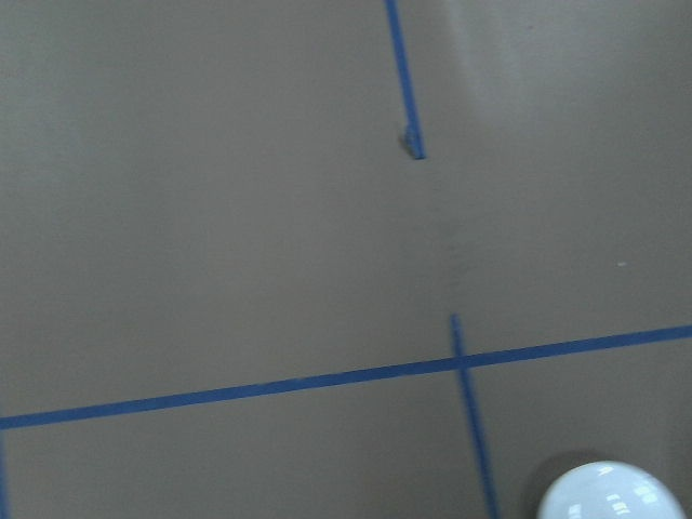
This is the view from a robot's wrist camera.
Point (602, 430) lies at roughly 39.9 cm from the camera.
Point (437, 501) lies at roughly 39.4 cm from the camera.
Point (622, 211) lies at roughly 42.2 cm from the camera.
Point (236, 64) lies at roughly 44.9 cm from the camera.
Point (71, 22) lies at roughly 45.9 cm from the camera.
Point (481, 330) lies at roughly 41.2 cm from the camera.
